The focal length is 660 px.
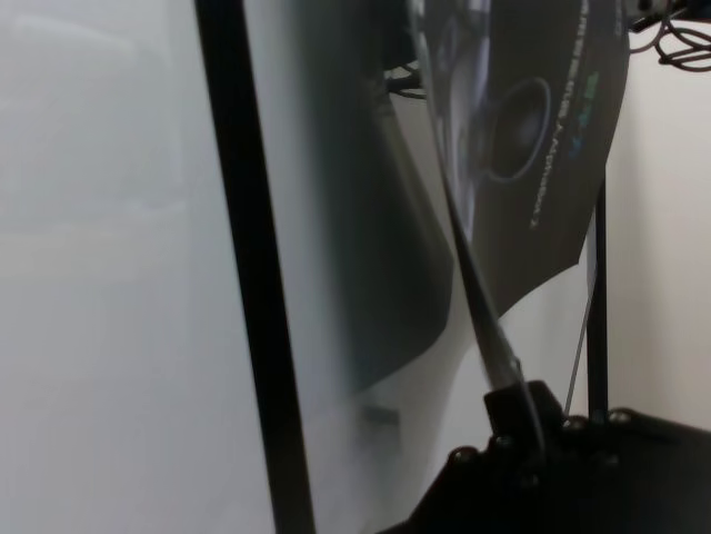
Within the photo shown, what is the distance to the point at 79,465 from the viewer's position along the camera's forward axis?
19.8 cm

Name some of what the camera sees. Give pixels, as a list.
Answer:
- poster (533,134)

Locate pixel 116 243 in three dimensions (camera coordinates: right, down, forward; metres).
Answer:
(-0.074, -0.011, 0.202)

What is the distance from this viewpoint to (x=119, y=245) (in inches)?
7.97

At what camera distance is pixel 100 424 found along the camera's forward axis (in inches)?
7.97

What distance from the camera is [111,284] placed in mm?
201

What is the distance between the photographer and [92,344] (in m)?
0.198

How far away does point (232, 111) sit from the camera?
0.184 metres

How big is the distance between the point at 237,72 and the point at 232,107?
10 millimetres

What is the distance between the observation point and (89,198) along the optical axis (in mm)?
193

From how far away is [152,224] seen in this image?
0.212 metres

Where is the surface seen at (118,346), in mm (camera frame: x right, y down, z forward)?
(-75, 20, 206)
